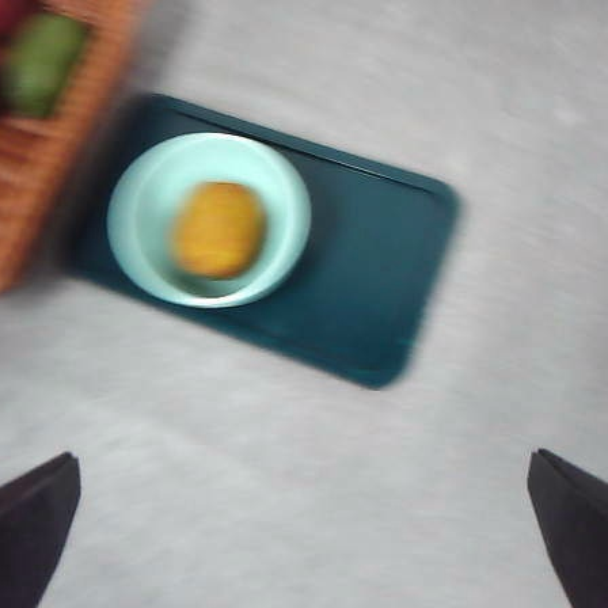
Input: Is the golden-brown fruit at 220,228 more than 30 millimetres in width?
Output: yes
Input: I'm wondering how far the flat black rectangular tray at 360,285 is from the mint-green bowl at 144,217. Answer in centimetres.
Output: 15.5 centimetres
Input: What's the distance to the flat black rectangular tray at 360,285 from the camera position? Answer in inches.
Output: 17.1 inches
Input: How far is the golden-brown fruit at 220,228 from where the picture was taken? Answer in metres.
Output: 0.398 metres
